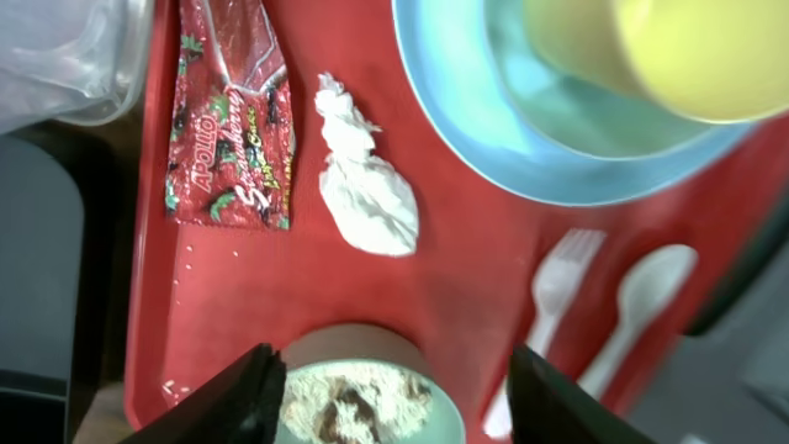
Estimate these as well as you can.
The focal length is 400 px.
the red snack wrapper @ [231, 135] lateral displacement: 76 millimetres to the left.
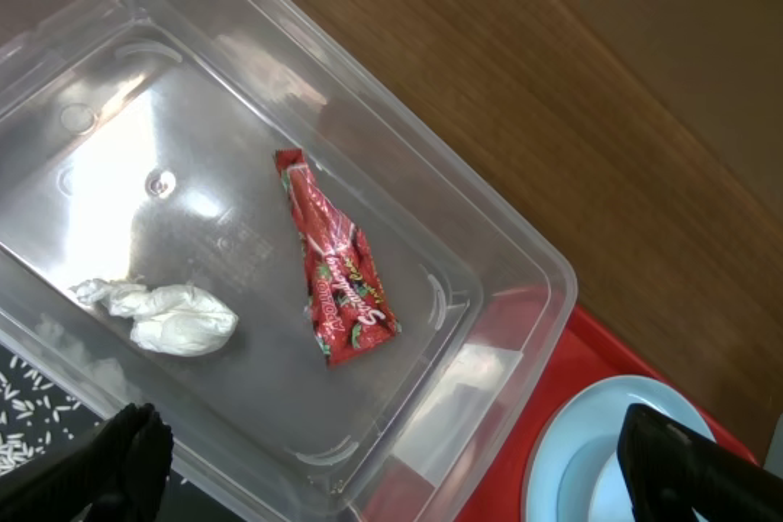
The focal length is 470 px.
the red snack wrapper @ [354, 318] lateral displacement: 26 millimetres to the left.
